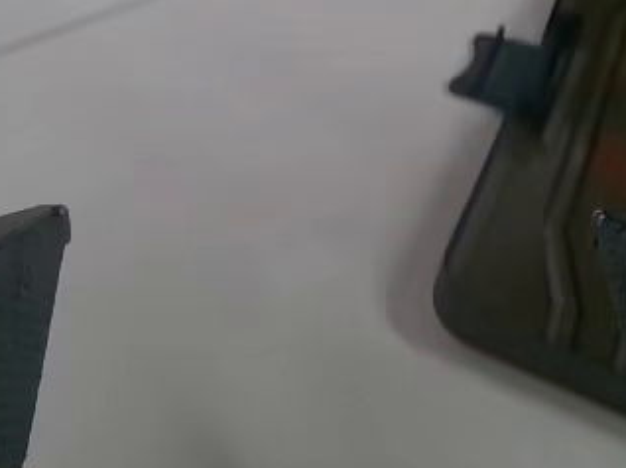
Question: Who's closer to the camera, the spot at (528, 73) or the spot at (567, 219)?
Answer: That would be the spot at (567, 219).

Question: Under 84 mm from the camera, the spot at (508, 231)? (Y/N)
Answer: N

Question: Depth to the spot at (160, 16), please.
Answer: Depth: 250 mm.

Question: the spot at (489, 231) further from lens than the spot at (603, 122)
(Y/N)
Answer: N

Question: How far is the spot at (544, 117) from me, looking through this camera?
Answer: About 227 mm.

